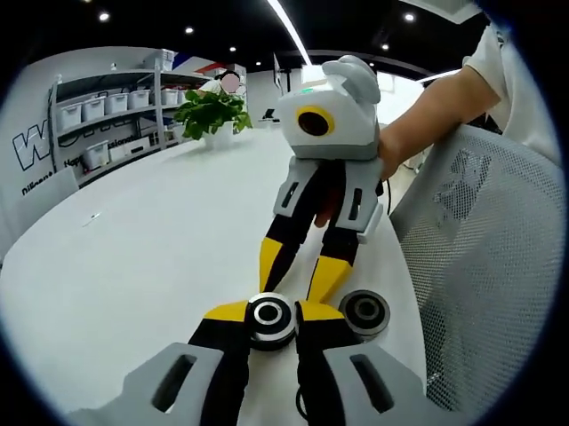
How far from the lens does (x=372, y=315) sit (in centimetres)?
11.2

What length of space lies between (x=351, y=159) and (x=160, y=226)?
0.278 metres

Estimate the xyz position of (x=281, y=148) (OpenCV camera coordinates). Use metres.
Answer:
(-0.003, -0.277, 0.726)

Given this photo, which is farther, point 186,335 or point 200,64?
point 200,64

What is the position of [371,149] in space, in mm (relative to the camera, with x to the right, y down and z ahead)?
(69, -52, 127)

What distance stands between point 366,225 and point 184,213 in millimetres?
276

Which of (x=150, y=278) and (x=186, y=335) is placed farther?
(x=150, y=278)

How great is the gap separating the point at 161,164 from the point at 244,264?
2.364 feet

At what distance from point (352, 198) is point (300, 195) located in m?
0.046

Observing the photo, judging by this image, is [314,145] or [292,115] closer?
[292,115]

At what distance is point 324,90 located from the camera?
0.103m

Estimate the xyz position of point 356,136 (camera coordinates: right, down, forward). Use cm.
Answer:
(5.4, -5.9, 12.0)

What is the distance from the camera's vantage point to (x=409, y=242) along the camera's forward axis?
219 millimetres

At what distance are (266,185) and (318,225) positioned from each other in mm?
206

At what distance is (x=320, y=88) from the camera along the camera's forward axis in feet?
0.343

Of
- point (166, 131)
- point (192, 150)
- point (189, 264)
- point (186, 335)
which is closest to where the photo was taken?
point (186, 335)

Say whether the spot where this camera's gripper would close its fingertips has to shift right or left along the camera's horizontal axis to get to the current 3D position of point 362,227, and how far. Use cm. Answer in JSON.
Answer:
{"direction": "right", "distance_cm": 5.2}

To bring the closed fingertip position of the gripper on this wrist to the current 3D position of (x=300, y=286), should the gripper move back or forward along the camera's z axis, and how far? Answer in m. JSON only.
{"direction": "forward", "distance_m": 0.048}

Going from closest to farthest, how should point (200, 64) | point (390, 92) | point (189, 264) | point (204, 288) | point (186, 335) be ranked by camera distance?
1. point (186, 335)
2. point (204, 288)
3. point (189, 264)
4. point (200, 64)
5. point (390, 92)

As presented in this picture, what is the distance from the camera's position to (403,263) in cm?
17.7

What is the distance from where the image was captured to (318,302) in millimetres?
120

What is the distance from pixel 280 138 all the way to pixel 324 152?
923 mm

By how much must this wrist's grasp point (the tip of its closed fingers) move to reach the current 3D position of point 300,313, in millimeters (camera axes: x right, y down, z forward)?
(6, -6, -23)

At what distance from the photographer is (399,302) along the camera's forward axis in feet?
0.444

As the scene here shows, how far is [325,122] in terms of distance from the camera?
119 mm

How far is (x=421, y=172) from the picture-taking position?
0.225m

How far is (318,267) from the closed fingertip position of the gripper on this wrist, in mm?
35
